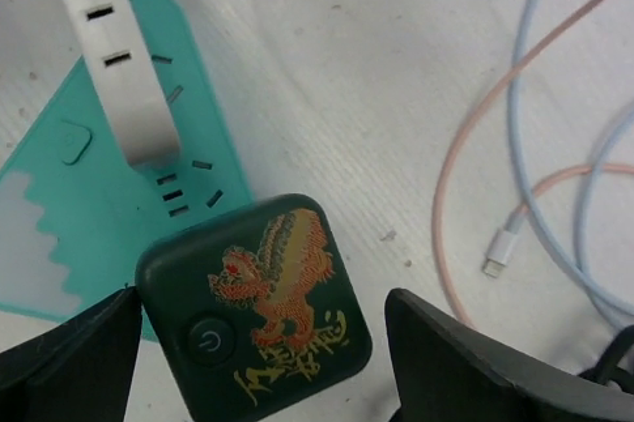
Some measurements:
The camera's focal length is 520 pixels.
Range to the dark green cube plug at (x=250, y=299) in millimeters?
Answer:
140 mm.
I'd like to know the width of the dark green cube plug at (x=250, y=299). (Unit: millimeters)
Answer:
54 mm.
